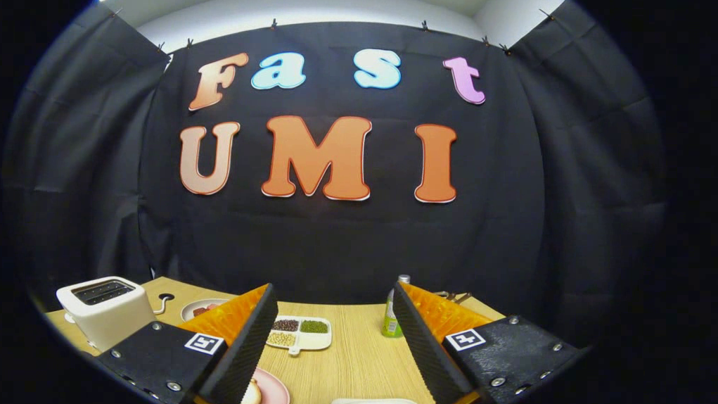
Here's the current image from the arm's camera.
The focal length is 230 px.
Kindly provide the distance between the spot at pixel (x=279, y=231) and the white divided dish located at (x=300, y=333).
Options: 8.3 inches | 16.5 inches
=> 16.5 inches
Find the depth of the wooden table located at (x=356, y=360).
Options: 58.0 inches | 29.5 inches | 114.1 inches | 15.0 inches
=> 15.0 inches
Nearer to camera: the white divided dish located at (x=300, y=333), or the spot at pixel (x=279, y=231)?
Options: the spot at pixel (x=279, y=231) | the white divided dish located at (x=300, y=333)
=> the white divided dish located at (x=300, y=333)
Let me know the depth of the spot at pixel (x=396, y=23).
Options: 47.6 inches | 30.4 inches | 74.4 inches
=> 30.4 inches
